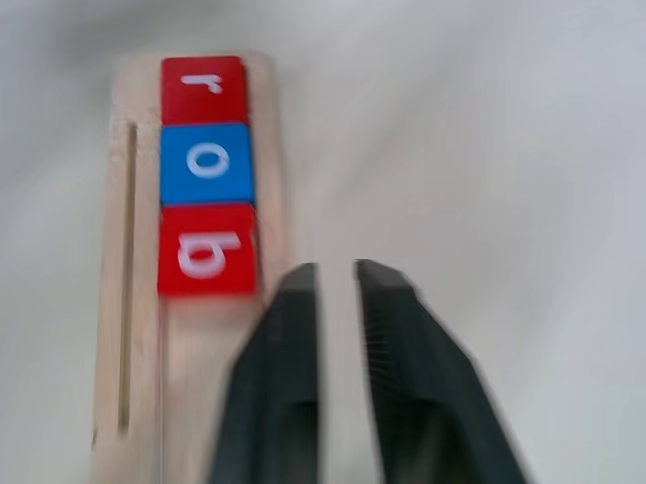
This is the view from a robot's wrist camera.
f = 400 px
camera to point (x=311, y=115) distance pls
Round it.
The depth is 15 cm.
Distance of point (x=93, y=358) from the lens? Round it.
12 cm from the camera.
Please give distance of point (x=149, y=252) from point (x=430, y=336). Round it.
Estimated: 10 cm.
